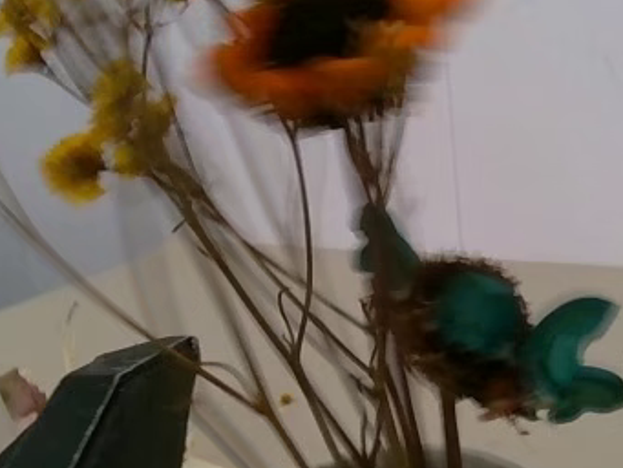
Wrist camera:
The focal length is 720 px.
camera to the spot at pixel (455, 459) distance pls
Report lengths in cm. About 13.6 centimeters.
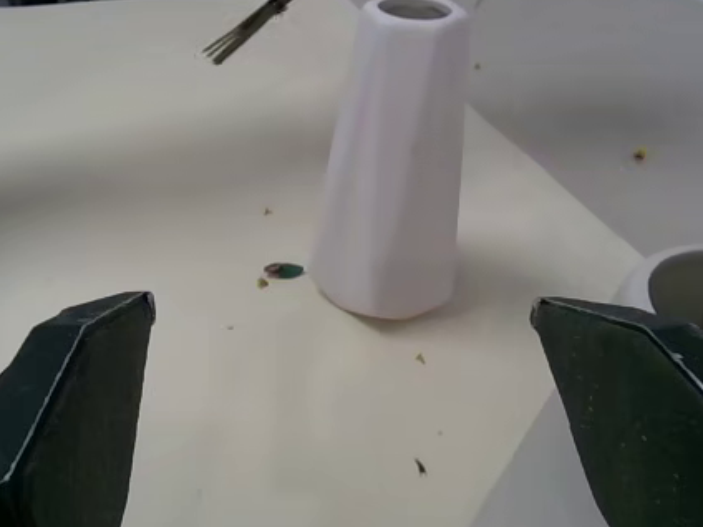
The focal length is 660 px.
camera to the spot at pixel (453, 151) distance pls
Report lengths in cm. About 30.6 centimeters.
